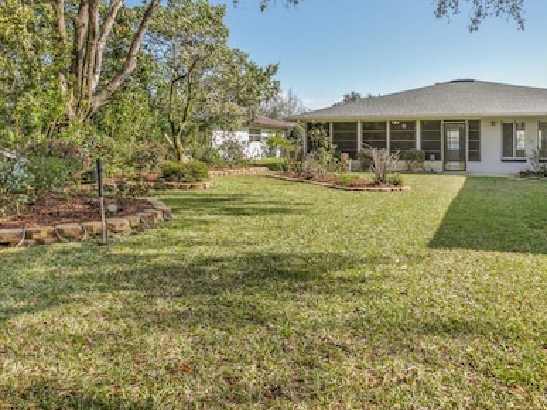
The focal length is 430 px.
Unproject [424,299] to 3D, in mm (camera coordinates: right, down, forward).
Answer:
(1228, 753, 3422)

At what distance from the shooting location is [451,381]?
2.29 metres

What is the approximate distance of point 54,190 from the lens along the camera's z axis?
7389 mm

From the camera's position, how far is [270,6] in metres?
9.81

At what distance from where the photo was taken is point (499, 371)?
2.35 metres

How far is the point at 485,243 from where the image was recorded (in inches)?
202

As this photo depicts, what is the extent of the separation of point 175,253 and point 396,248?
2.58 meters

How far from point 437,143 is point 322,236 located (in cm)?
1296

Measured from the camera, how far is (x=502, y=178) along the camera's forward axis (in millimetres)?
13760

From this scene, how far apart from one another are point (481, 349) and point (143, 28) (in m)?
8.78

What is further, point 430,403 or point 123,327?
point 123,327

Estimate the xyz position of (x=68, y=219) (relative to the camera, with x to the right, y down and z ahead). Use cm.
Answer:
(-281, 18, 627)

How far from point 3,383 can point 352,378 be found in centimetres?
187

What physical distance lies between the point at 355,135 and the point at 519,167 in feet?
21.7

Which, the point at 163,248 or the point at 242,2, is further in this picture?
the point at 242,2

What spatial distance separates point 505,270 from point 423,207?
13.3 feet

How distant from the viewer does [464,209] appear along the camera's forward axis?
7570 millimetres

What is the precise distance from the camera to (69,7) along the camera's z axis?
11.3 metres

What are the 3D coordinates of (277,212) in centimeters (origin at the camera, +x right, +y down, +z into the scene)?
(10, 12, 780)

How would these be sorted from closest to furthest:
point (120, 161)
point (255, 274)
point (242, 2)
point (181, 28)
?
point (255, 274), point (120, 161), point (242, 2), point (181, 28)

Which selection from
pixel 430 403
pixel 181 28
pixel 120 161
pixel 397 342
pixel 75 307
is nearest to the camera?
pixel 430 403

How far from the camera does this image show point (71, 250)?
5.30 meters

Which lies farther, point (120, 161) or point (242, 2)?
point (242, 2)
